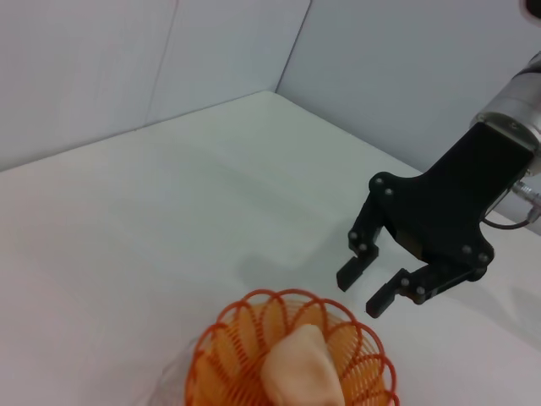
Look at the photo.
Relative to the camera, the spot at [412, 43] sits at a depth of 821 mm.
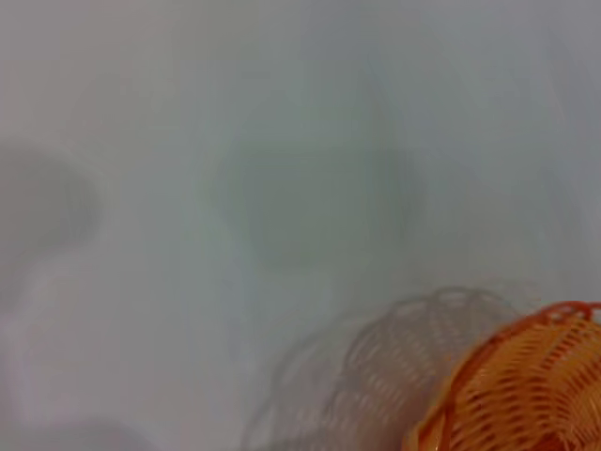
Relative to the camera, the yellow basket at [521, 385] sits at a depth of 245 mm.
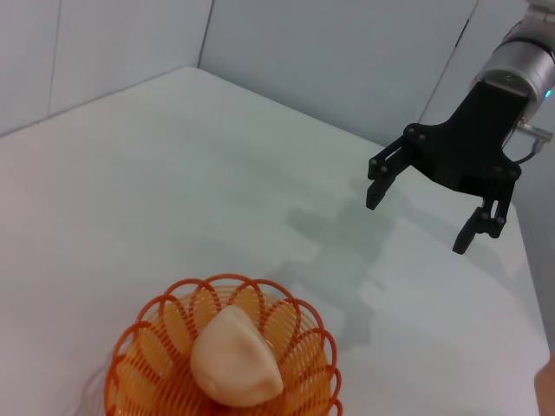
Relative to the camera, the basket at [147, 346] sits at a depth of 327 mm.
